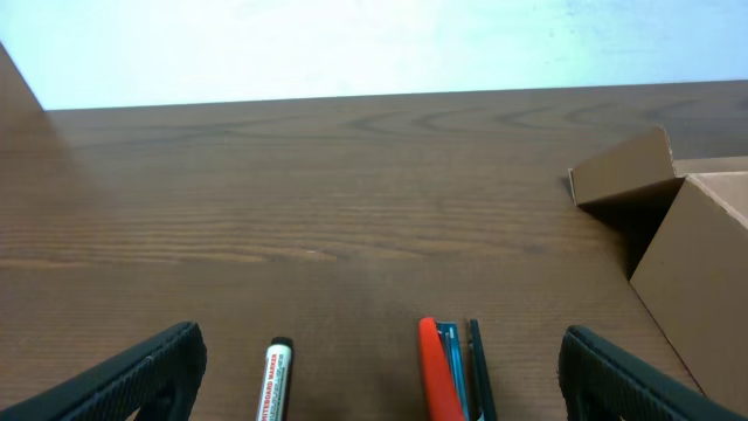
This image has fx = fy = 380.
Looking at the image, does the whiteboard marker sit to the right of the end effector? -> no
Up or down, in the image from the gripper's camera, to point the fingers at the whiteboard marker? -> Nudge it down.
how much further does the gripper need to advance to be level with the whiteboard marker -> About 94 mm, forward only.
